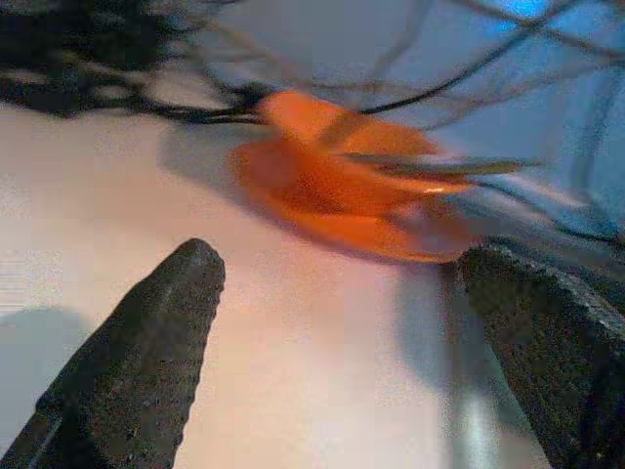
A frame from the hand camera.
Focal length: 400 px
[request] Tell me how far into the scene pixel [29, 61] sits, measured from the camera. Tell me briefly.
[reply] About 30.6cm.
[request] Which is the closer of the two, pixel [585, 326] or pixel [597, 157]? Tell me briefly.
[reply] It's pixel [585, 326].
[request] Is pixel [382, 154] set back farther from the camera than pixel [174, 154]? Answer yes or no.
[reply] yes
